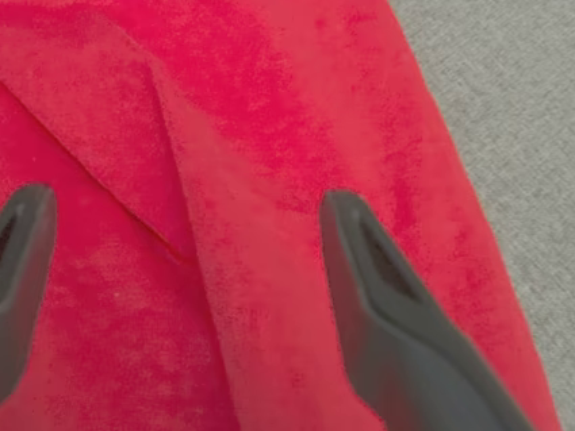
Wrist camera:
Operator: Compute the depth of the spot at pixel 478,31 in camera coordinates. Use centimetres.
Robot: 25.8 cm
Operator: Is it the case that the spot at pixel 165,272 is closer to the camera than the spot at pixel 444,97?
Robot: yes
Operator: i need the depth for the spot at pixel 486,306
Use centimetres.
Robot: 20.9 cm
